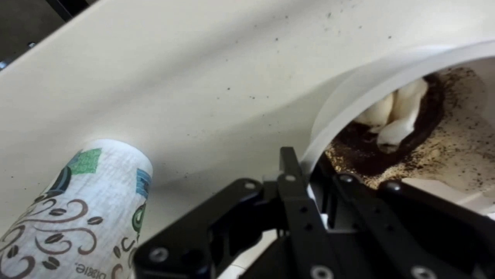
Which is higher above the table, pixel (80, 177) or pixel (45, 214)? Pixel (45, 214) is higher.
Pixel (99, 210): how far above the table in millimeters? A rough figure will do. It's 63 millimeters up.
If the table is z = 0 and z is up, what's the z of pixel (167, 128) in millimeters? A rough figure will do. Its height is 0 millimeters.
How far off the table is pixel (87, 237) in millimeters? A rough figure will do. Its height is 82 millimeters.
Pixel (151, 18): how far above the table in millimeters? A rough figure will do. Its height is 0 millimeters.
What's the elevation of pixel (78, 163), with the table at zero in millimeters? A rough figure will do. It's 28 millimeters up.
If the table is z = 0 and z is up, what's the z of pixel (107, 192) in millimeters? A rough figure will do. It's 49 millimeters up.
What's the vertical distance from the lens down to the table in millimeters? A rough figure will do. The camera is at 160 millimeters.
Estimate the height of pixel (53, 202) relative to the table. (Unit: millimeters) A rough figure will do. It's 63 millimeters up.
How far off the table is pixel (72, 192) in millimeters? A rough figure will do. It's 55 millimeters up.
